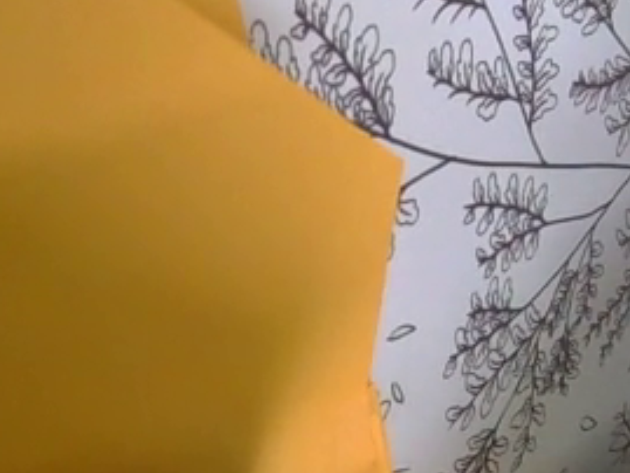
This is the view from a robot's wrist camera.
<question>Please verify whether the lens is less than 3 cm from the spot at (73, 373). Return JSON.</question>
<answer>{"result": false}</answer>
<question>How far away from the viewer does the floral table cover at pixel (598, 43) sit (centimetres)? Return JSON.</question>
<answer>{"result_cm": 12.8}</answer>
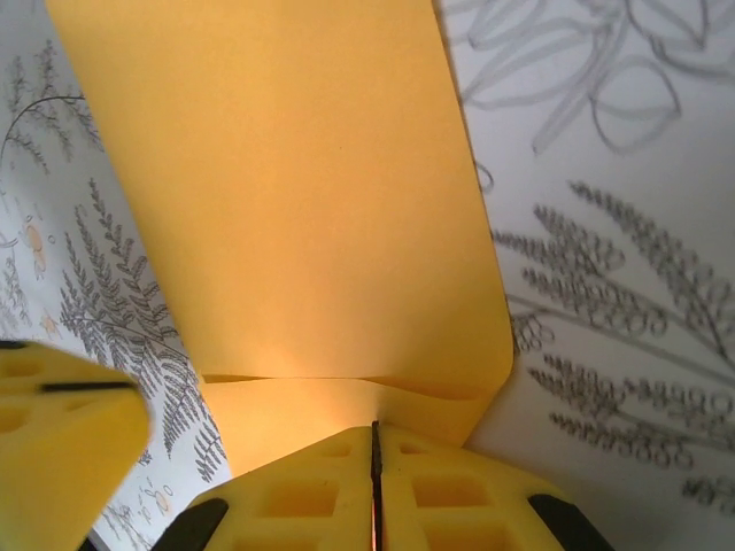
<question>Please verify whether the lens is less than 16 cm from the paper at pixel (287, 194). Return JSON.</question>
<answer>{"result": true}</answer>
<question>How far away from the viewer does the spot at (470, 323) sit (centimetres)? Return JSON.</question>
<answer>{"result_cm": 7.3}</answer>
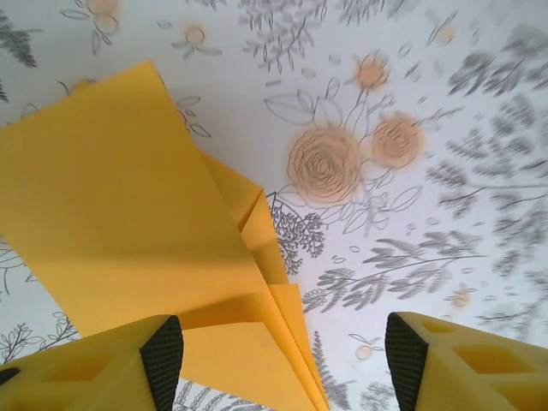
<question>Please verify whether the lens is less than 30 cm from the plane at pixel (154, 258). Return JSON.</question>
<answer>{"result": true}</answer>
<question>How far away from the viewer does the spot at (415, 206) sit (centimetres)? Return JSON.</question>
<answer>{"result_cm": 18.3}</answer>
